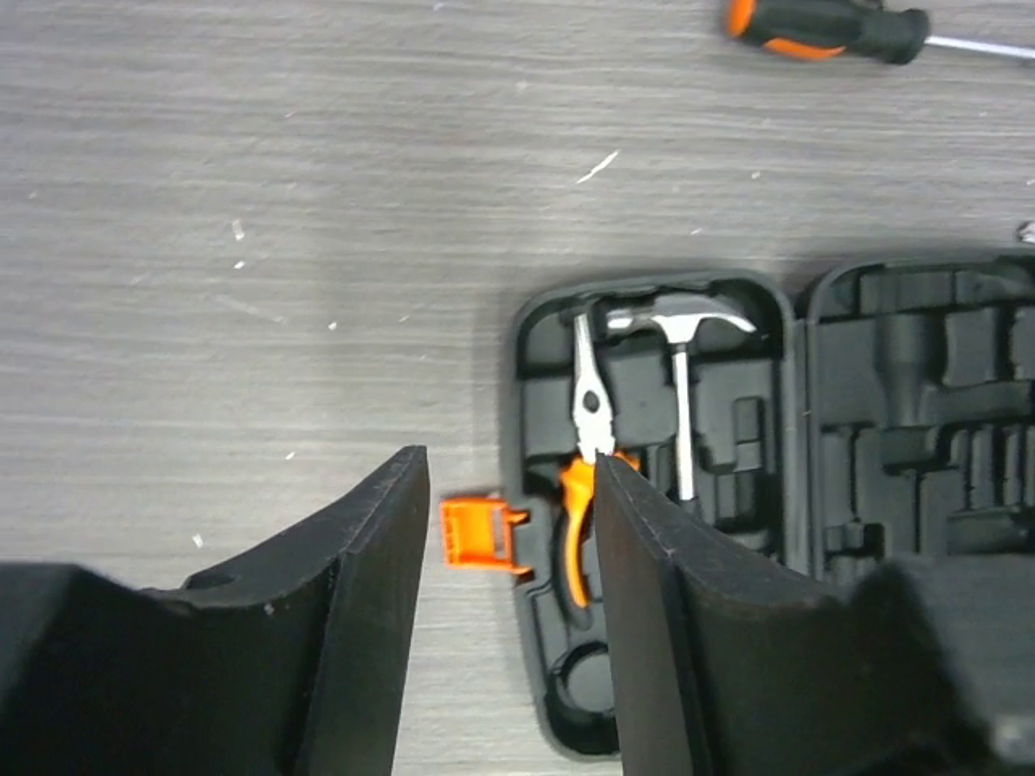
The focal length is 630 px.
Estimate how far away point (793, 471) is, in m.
0.319
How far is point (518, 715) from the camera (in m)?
0.362
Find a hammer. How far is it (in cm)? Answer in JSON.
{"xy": [676, 314], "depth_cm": 31.1}
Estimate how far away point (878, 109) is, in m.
0.330
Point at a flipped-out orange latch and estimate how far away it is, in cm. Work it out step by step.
Location: (479, 524)
Opposite edges: (485, 497), (485, 568)
Span in pixels = 568 − 497 = 71 px
Real span ≈ 3.9 cm
Depth = focal length × real span ÷ span in pixels = 630 × 3.9 ÷ 71 = 34.6 cm
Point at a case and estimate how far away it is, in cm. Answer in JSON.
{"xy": [864, 427], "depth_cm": 33.2}
